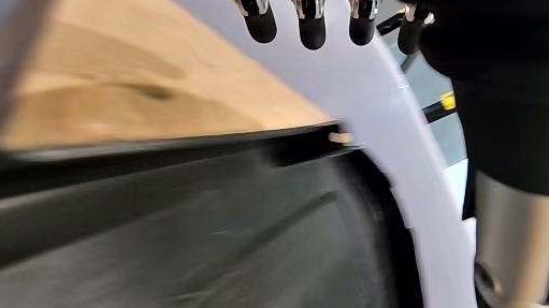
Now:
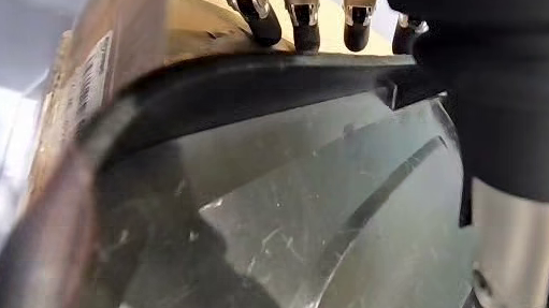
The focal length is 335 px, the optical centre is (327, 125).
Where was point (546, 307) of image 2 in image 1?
on the gripper
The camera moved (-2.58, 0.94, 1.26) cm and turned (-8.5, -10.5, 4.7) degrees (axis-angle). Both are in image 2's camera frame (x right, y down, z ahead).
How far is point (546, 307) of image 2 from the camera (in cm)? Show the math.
In image 1: it moves with the camera, so can't triangulate
Depth ≈ 7.8 cm
